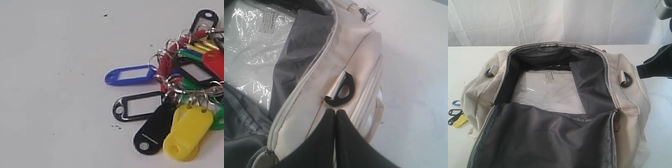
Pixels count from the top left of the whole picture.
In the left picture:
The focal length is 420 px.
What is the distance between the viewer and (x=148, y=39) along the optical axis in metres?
0.402

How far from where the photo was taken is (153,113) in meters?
0.314

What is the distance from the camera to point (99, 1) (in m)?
0.479

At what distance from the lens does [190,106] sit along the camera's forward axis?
1.001 feet

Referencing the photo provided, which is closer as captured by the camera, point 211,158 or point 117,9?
point 211,158

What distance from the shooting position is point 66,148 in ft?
1.044

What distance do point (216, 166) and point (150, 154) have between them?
47 mm

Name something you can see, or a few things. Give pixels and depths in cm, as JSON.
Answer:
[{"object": "key tags", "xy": [190, 91], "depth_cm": 31.1}]

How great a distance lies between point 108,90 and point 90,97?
1.6cm

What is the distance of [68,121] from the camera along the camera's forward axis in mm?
340

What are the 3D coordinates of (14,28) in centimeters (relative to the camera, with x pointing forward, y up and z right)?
(47.4, 5.9, -10.4)

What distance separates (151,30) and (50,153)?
0.163 metres

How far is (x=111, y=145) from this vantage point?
0.310 metres

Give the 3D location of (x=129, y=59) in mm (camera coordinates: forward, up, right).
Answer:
(384, 22, 16)

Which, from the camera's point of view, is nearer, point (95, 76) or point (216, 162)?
point (216, 162)

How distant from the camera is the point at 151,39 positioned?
401mm

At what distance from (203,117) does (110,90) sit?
0.093 m
